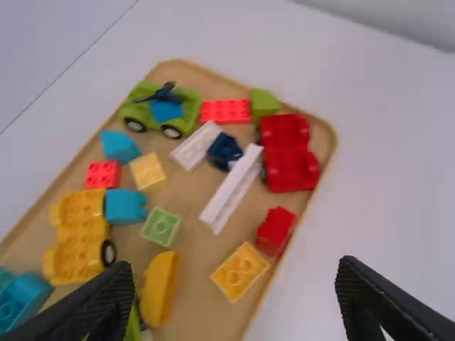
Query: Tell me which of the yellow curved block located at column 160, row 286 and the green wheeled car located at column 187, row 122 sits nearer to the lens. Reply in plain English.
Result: In this photo, of the yellow curved block located at column 160, row 286 and the green wheeled car located at column 187, row 122, the one closer to the camera is the yellow curved block.
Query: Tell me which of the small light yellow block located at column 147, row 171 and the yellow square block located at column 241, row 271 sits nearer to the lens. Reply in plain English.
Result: In this photo, of the small light yellow block located at column 147, row 171 and the yellow square block located at column 241, row 271, the one closer to the camera is the yellow square block.
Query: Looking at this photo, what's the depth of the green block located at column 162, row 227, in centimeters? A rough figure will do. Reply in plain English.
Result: In camera coordinates, the green block located at column 162, row 227 has a depth of 29 cm.
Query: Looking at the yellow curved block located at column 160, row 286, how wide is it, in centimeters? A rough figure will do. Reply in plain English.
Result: In reality, the yellow curved block located at column 160, row 286 is 3 cm wide.
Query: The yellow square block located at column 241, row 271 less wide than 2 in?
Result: Yes
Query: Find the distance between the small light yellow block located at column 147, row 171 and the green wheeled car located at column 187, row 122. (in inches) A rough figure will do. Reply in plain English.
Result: In the real scene, the small light yellow block located at column 147, row 171 and the green wheeled car located at column 187, row 122 are separated by 3 in, point to point.
